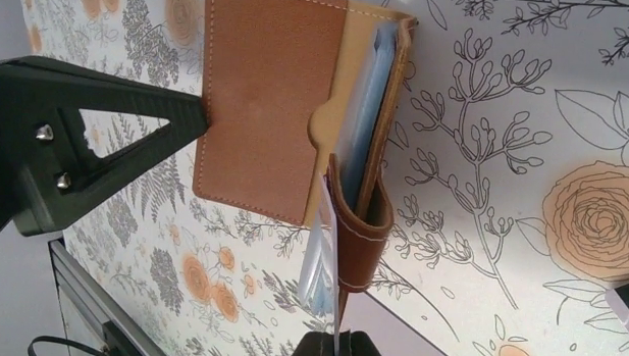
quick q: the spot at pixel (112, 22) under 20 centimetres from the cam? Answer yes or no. no
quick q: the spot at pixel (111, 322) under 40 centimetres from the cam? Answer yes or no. no
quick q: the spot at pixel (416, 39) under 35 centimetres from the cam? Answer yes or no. yes
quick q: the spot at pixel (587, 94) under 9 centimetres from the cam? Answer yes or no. no
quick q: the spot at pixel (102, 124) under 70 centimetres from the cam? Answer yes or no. yes
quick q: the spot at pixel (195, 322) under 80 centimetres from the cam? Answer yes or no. yes
